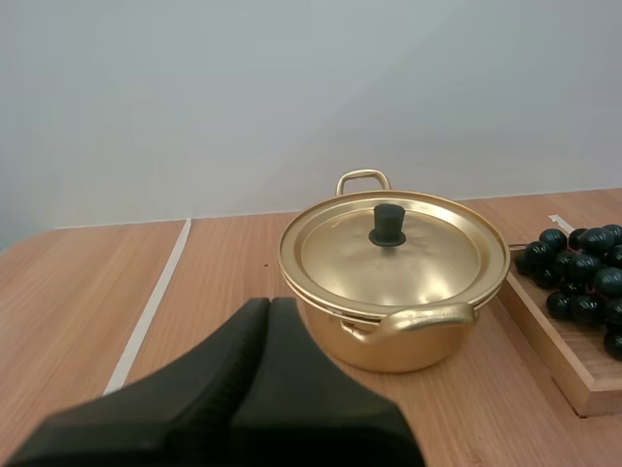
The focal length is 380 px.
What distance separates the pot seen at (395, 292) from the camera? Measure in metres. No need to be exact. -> approx. 0.25 m
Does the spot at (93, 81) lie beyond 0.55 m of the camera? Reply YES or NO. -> NO
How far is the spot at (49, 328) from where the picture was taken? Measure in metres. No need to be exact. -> approx. 0.33 m
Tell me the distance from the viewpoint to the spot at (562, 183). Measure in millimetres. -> approx. 506 mm
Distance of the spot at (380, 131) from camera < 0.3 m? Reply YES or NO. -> NO
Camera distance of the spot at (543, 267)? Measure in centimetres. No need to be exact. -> approx. 32 cm
